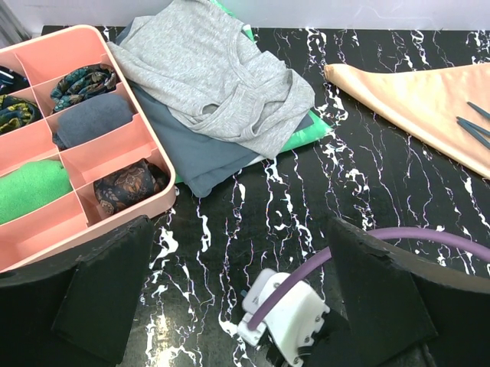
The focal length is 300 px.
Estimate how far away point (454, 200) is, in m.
0.470
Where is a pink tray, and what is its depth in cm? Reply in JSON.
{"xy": [73, 219], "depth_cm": 40.9}
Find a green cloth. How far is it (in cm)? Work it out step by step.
Position in the image: (40, 183)
Opposite edges: (18, 169), (38, 208)
Span in pixels = sqrt((38 - 18)**2 + (208 - 169)**2) = 44 px
Real span ~ 5.2 cm
Distance = focal length * real span / span in pixels = 300 * 5.2 / 44 = 35.5 cm
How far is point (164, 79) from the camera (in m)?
0.439
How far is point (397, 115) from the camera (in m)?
0.508
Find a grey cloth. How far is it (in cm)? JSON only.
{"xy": [187, 53], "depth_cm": 47.1}
